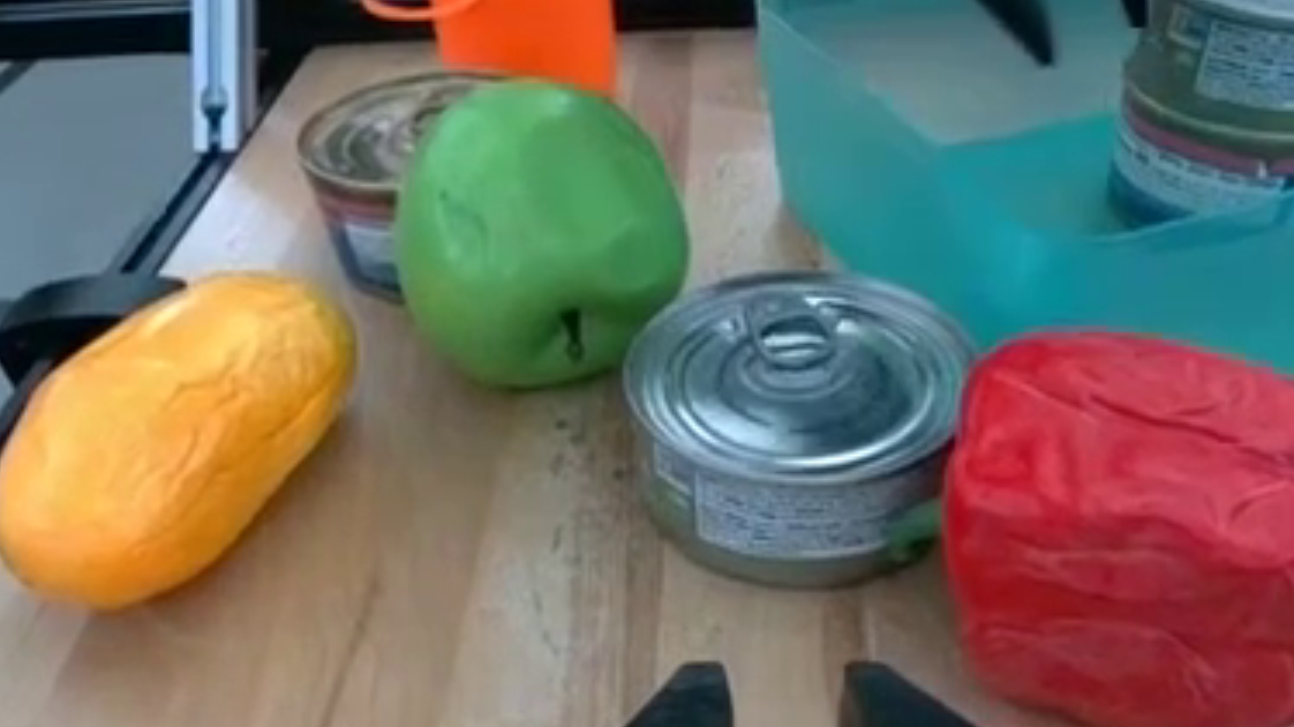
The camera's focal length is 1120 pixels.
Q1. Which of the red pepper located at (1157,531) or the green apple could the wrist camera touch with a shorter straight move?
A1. the red pepper

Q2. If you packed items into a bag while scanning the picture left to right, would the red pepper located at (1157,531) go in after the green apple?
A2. yes

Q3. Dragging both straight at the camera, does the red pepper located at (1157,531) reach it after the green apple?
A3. no

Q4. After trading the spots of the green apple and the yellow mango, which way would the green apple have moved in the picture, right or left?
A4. left

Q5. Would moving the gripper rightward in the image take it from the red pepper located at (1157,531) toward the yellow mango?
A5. no

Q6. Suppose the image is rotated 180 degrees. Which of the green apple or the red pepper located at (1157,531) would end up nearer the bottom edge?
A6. the green apple

